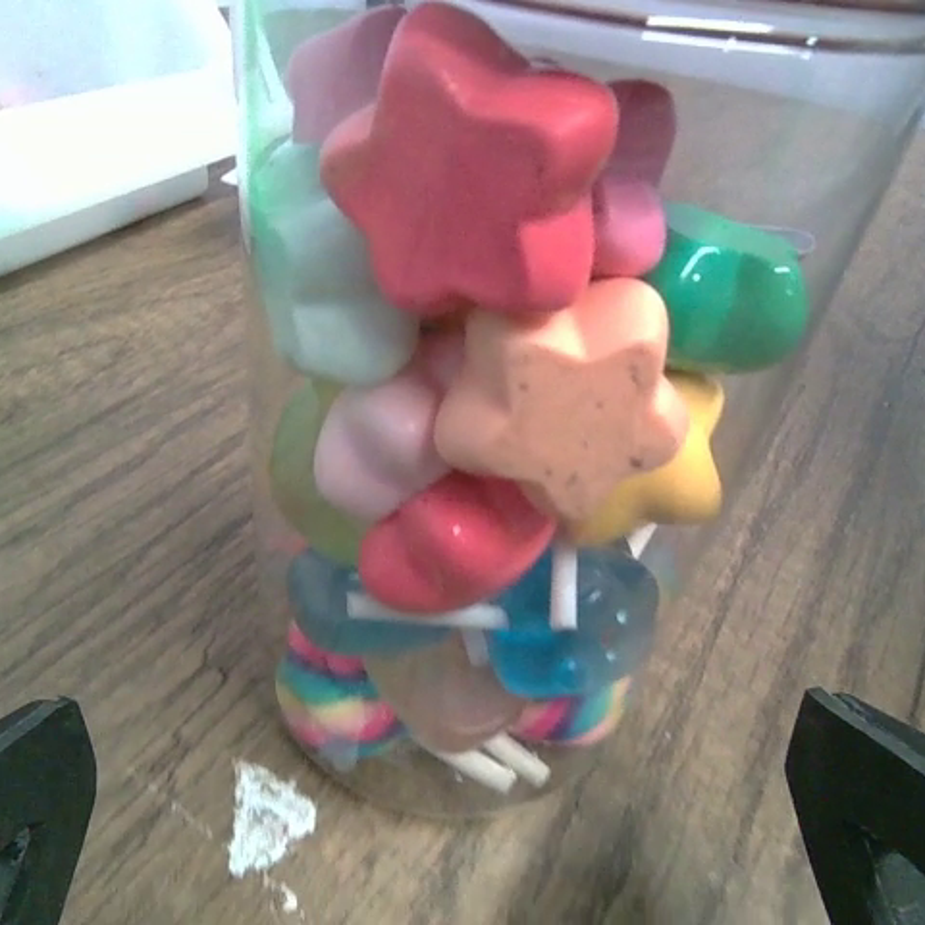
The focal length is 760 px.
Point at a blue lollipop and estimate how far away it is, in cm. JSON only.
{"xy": [318, 582], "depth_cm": 9.1}
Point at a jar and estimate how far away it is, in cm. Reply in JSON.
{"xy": [554, 230], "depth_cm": 5.6}
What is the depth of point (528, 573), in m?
0.082
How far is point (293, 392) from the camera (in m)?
0.078
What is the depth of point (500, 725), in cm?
10.0
